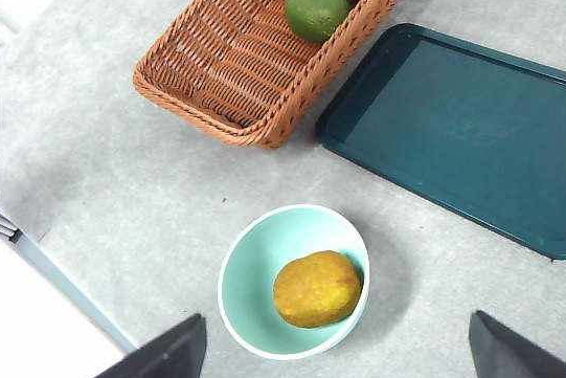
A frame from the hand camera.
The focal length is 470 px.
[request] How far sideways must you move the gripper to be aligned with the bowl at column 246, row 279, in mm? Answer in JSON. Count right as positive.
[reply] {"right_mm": -75}
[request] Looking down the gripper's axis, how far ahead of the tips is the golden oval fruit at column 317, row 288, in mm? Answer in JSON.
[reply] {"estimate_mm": 205}
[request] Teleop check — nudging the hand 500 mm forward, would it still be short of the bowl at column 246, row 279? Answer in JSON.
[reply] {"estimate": false}
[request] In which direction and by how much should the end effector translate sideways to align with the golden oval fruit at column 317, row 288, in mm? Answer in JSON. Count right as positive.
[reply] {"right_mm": -16}
